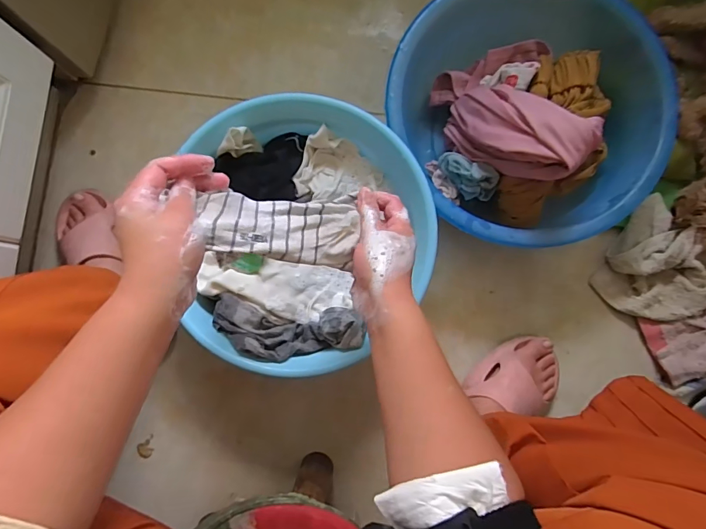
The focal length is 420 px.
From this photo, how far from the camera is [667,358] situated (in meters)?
0.627

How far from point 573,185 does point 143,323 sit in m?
0.560

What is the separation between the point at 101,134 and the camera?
0.654 m

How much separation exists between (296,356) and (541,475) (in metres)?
0.290

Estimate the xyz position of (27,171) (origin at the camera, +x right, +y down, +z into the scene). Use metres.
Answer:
(-0.409, -0.116, 0.525)

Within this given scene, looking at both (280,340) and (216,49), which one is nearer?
(280,340)

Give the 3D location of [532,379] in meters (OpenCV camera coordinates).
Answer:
(0.246, 0.158, 0.573)

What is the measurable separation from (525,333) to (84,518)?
0.582m

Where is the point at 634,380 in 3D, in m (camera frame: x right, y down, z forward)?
(0.319, 0.132, 0.474)

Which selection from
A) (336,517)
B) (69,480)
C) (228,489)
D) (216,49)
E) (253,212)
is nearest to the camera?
(69,480)

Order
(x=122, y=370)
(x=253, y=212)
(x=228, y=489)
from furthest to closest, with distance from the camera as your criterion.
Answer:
(x=228, y=489)
(x=253, y=212)
(x=122, y=370)

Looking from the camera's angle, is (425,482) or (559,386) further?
(559,386)

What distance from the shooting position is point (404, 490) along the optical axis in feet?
0.921

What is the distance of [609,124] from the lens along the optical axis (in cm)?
59.9

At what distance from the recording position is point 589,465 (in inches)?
13.72

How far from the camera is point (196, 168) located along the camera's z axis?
0.336 metres

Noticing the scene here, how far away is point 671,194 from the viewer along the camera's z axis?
638mm

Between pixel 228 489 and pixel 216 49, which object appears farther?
pixel 216 49

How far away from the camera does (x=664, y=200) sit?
64.3 cm

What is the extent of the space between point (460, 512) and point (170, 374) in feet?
1.612

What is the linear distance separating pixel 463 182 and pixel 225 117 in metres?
0.318

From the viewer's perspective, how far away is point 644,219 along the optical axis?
621 millimetres

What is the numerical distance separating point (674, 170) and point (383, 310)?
0.566m
